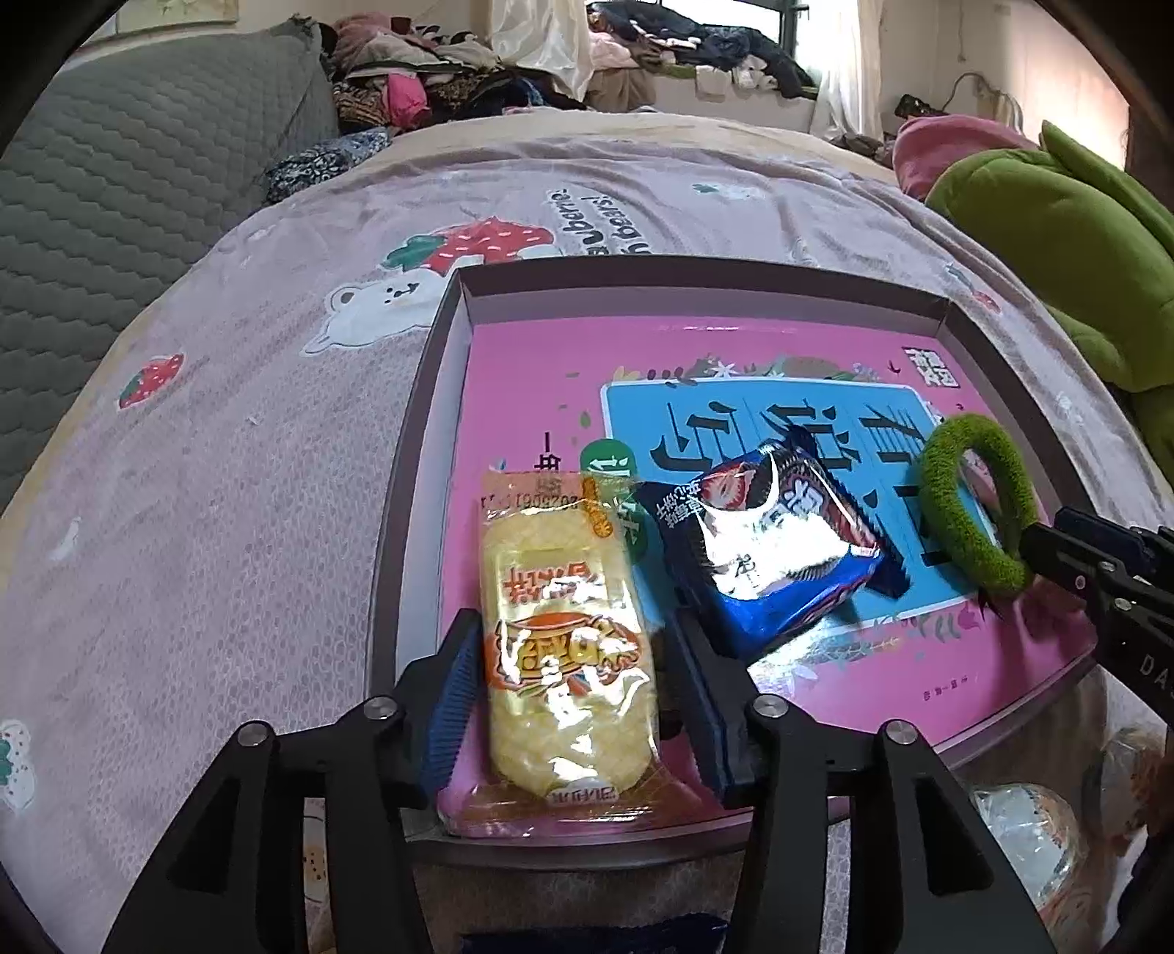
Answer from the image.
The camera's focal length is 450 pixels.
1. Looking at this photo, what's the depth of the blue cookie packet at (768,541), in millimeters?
113 millimeters.
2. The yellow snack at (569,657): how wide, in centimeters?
3.7 centimeters.
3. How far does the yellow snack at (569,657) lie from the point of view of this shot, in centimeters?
9.7 centimeters.
